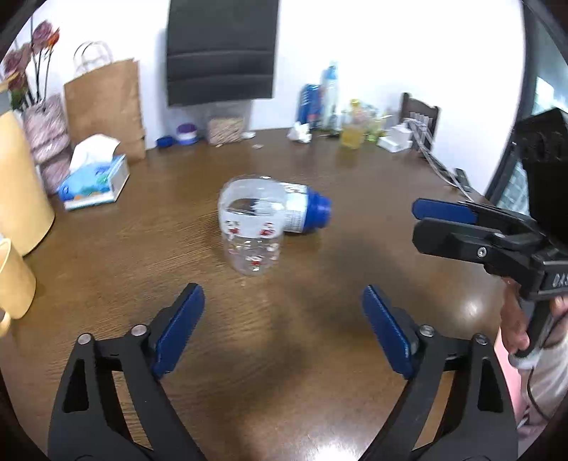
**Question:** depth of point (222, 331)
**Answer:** about 186mm

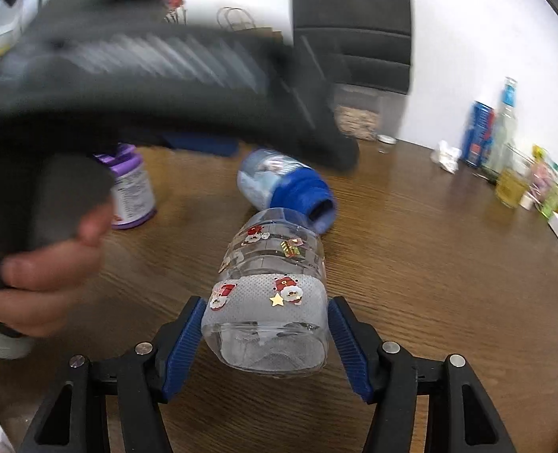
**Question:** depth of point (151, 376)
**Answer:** about 59mm

